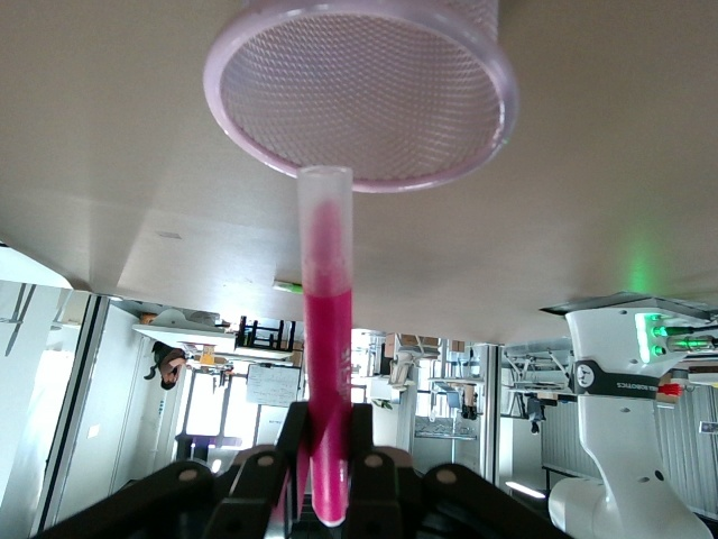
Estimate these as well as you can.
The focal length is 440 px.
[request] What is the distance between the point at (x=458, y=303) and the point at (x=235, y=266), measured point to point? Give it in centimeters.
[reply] roughly 39.0 cm
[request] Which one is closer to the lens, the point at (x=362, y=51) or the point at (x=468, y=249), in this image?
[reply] The point at (x=362, y=51) is closer.
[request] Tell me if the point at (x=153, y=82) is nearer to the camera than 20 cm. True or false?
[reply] False.
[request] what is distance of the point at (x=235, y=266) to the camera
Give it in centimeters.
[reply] Depth: 67.7 cm.
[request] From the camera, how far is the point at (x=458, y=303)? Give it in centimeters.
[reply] 77.9 cm.
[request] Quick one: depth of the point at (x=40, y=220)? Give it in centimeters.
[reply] About 53.2 cm from the camera.
